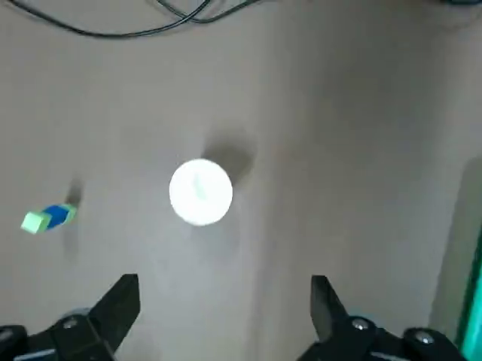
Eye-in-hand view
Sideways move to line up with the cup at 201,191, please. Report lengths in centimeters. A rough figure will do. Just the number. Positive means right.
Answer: -4
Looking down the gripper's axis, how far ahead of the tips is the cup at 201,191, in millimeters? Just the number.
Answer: 186
